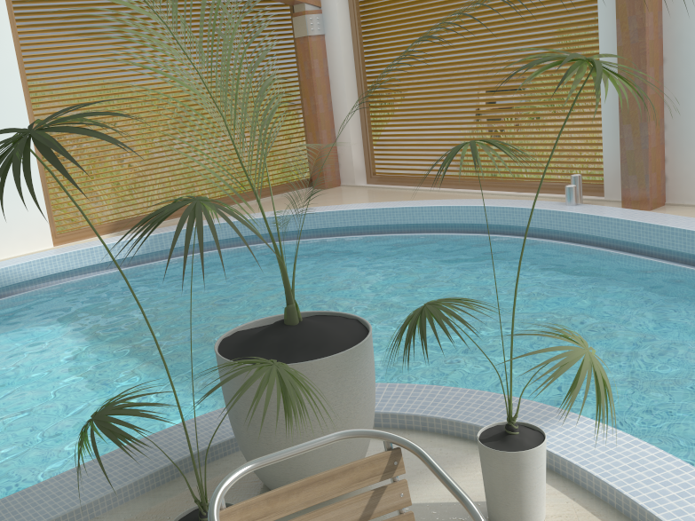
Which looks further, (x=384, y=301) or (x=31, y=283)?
(x=31, y=283)

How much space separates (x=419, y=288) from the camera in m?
6.99

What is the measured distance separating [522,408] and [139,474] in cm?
176

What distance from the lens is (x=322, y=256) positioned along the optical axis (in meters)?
8.57

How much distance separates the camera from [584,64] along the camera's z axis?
2633 millimetres

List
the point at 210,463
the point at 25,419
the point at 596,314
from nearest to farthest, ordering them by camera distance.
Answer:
the point at 210,463, the point at 25,419, the point at 596,314

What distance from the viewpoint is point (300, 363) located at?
9.72ft

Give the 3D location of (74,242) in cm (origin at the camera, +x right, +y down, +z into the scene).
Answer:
(-333, -22, 944)

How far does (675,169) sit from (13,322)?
6532 mm

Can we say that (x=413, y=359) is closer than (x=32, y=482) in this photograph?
No

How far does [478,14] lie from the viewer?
31.9ft

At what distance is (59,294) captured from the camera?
322 inches

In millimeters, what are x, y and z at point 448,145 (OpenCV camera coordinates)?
(1348, -1543, 10585)

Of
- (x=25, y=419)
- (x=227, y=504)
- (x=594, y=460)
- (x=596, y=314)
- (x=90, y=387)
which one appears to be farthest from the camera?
(x=596, y=314)

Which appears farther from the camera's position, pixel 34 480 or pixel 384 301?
pixel 384 301

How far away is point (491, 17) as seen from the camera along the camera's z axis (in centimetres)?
957

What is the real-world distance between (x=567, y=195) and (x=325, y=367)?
5666 mm

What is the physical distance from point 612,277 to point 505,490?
4228 millimetres

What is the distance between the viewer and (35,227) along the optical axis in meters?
9.13

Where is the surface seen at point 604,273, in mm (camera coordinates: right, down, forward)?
(2186, 113, 6817)

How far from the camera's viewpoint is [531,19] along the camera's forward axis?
9219mm

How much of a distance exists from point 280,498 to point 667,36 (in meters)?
6.96

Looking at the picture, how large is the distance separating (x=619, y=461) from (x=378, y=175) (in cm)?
857
